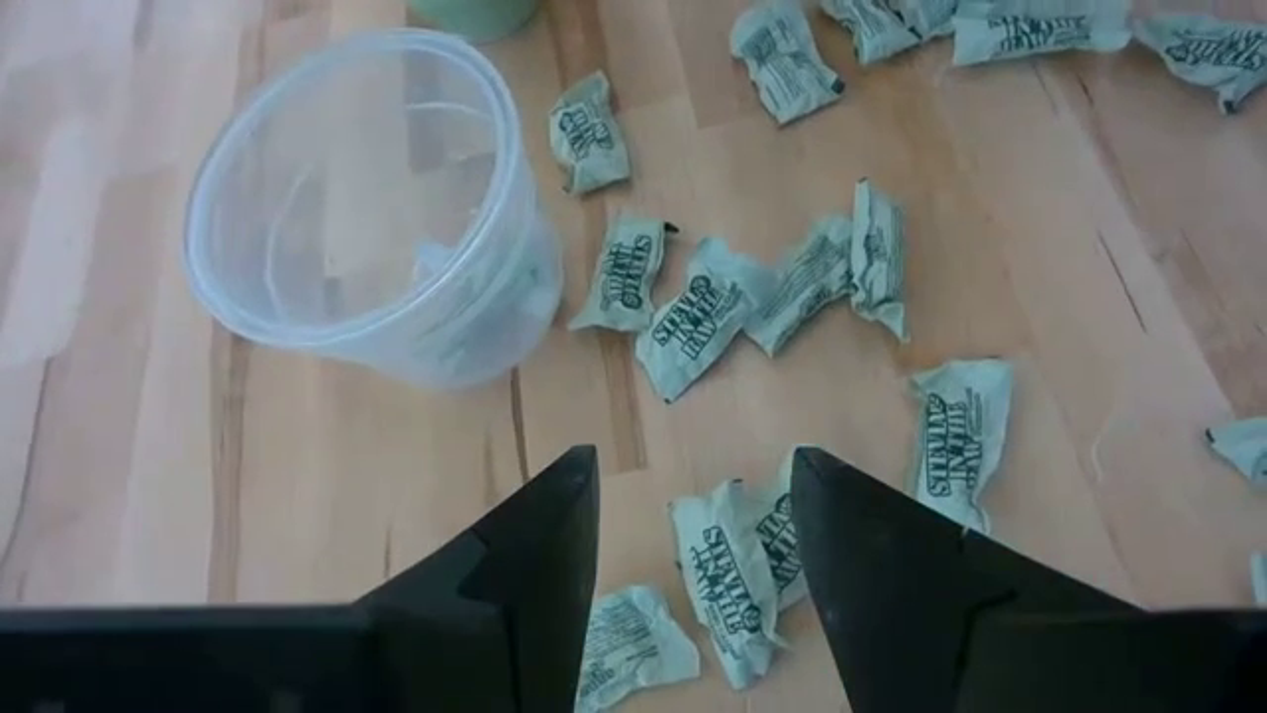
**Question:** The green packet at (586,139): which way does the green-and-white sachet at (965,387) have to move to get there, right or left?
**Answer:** left

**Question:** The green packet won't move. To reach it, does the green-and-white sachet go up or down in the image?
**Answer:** up

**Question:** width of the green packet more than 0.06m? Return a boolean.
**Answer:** false

